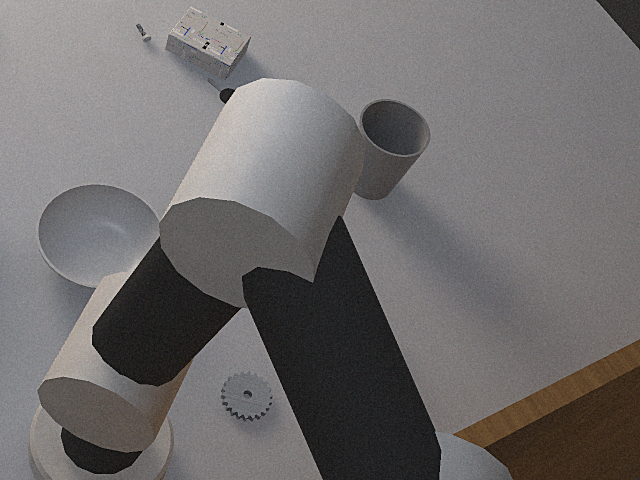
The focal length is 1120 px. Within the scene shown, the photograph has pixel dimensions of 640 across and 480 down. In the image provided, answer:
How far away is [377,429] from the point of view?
27.84 inches

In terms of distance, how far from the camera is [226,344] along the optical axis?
1.230m

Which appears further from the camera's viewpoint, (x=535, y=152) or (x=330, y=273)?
(x=535, y=152)

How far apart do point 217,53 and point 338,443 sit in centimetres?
82.8

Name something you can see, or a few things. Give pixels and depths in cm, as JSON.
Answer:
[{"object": "box", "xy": [207, 43], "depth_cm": 144.3}, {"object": "bowl", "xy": [95, 232], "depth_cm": 126.2}]

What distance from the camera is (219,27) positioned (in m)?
1.466

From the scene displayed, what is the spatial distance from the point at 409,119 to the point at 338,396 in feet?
2.364

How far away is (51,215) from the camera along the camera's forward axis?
4.056ft

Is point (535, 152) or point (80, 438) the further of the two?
point (535, 152)

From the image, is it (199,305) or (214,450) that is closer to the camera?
(199,305)

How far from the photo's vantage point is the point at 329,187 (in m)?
0.720

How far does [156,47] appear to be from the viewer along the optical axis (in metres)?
1.455

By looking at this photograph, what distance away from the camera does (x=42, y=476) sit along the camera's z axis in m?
1.058

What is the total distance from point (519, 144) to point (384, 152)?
30.0cm

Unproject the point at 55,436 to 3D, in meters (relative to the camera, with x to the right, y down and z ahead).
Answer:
(-0.255, 0.190, 1.079)

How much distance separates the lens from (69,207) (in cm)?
125.4

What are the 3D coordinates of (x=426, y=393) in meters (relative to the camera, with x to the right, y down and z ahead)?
(0.120, 0.174, 1.265)

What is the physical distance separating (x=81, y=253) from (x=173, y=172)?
16.8 centimetres
